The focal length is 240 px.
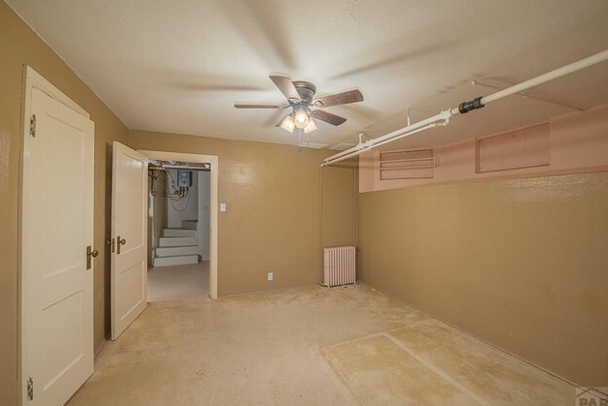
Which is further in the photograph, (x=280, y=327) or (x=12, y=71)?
(x=280, y=327)

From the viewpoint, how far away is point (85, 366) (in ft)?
6.10

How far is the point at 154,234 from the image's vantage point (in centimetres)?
592

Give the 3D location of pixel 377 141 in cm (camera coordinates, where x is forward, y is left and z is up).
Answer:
(284, -87, 72)

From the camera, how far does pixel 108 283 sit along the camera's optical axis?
2.59m

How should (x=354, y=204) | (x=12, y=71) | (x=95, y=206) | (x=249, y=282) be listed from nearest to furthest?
(x=12, y=71) → (x=95, y=206) → (x=249, y=282) → (x=354, y=204)

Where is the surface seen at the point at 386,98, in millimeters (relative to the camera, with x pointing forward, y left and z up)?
(2234, -770, 973)

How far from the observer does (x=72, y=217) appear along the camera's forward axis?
5.64 feet

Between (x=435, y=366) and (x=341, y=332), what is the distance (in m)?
0.92

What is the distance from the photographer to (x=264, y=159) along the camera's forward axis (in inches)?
152

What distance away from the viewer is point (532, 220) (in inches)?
86.1

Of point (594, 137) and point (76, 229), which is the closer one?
point (76, 229)

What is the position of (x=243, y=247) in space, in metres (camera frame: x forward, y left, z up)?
(3.74, 0.95, -0.70)

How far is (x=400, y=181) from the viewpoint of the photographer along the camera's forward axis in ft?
13.6

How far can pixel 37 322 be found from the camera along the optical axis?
1415mm

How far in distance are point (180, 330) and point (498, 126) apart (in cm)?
439

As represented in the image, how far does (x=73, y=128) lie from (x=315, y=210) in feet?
10.4

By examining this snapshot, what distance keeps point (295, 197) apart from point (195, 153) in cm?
168

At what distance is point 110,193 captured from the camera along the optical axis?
2601 mm

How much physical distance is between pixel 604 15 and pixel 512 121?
167 centimetres

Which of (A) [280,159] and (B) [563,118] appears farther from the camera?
(A) [280,159]

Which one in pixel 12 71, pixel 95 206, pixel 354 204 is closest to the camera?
pixel 12 71

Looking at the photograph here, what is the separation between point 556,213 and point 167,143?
14.4 feet
